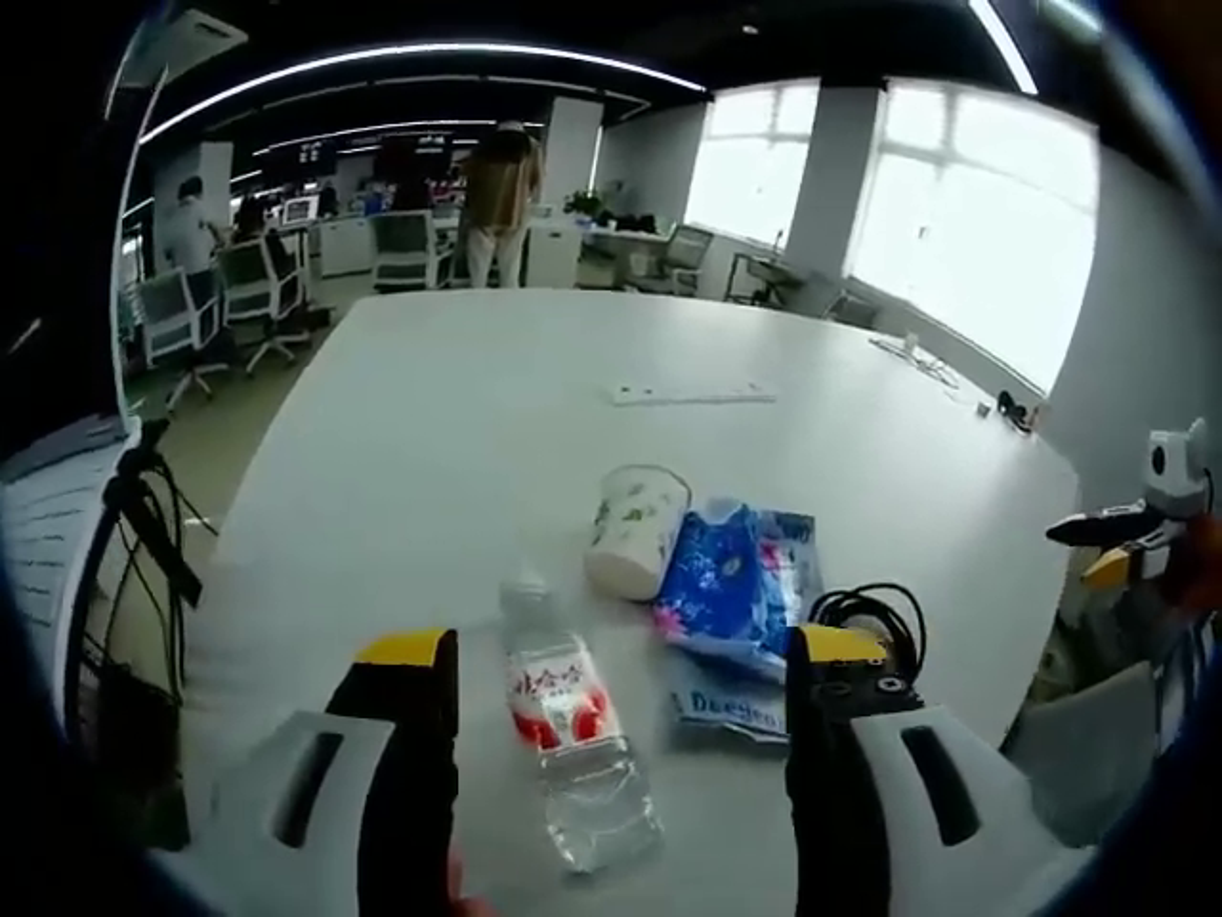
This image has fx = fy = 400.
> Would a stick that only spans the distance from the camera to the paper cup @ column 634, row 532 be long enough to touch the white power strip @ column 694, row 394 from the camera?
no
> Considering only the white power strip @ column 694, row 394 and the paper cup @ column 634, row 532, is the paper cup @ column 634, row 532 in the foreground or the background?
the foreground
